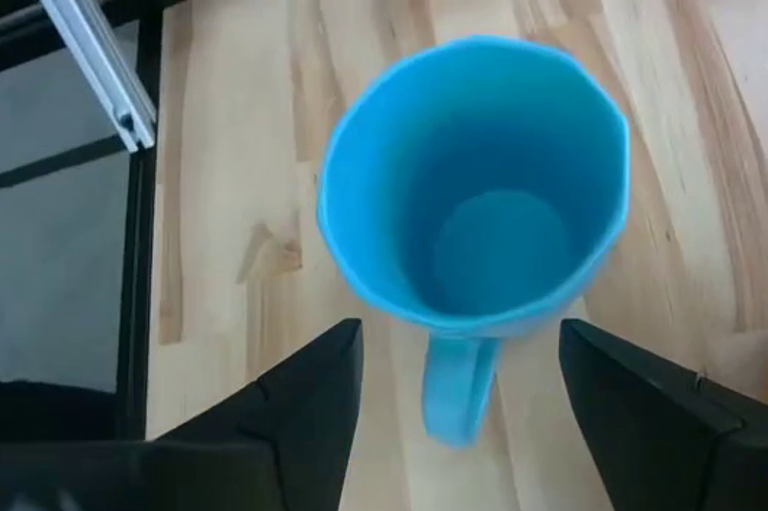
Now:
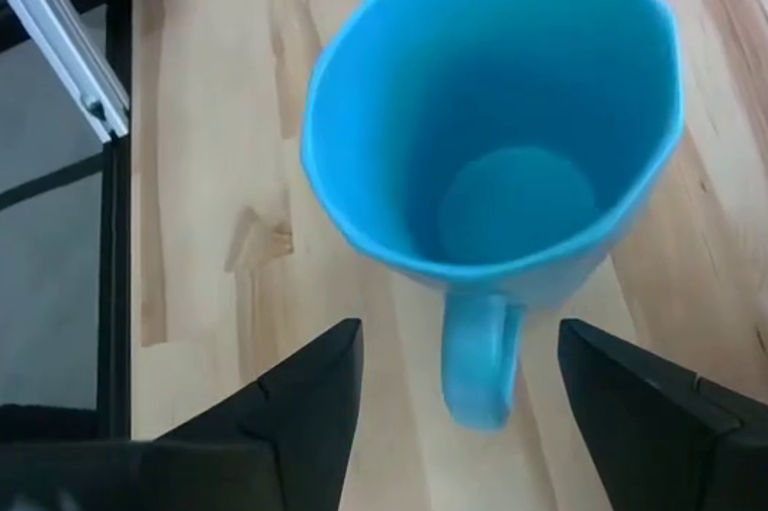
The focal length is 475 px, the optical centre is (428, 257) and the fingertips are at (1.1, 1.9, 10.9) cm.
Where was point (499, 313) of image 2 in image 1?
[473, 355]
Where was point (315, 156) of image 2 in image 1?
[329, 211]
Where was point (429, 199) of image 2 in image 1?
[426, 236]
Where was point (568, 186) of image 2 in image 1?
[548, 231]
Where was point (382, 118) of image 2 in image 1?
[390, 174]
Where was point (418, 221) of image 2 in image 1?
[414, 262]
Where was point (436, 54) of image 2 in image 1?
[440, 122]
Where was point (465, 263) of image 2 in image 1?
[450, 312]
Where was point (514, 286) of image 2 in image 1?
[490, 333]
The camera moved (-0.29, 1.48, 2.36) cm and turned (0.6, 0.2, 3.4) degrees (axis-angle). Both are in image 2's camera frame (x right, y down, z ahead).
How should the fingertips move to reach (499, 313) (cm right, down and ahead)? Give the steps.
Match in image 1: (473, 355)
Lens distortion: small
Corrected for the turn = (473, 355) rotated by (-0.6, -0.2, -3.4) degrees = (477, 357)
Shift in y = 357 - 313 = 44 px
Pixels from centre = 357 - 257 = 100 px
Depth = (focal length · move down - pixels from centre · move ahead) / shift = (475 · 1.48 - 100 · 2.36) / 44 = (703 - 236) / 44 = 467 / 44 = 10.6 cm
Right of the camera = (x - centre x) · depth / focal length = (499 - 428) · 10.6 / 475 = 1.6 cm
Down from the camera = (y - centre y) · depth / focal length = (313 - 257) · 10.6 / 475 = 1.2 cm
From the fingertips = (right, down, depth) - fingertips = (1.6, 1.2, 10.6) - (1.1, 1.9, 10.9) = (0.5, -0.7, -0.3) cm
Would the fingertips close on that exact spot? yes
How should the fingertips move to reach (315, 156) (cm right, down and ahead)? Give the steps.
Match in image 1: (329, 211)
Lens distortion: small
Corrected for the turn = (329, 211) rotated by (-0.6, -0.2, -3.4) degrees = (325, 222)
Shift in y = 222 - 156 = 66 px
Pixels from centre = 222 - 257 = -35 px
Depth = (focal length · move down - pixels from centre · move ahead) / shift = (475 · 1.48 - (-35) · 2.36) / 66 = (703 - (-82.6)) / 66 = 785.6 / 66 = 11.9 cm
Right of the camera = (x - centre x) · depth / focal length = (315 - 428) · 11.9 / 475 = -2.8 cm
Down from the camera = (y - centre y) · depth / focal length = (156 - 257) · 11.9 / 475 = -2.5 cm
From the fingertips = (right, down, depth) - fingertips = (-2.8, -2.5, 11.9) - (1.1, 1.9, 10.9) = (-3.9, -4.4, 1.0) cm
Would the fingertips close on that exact spot? no
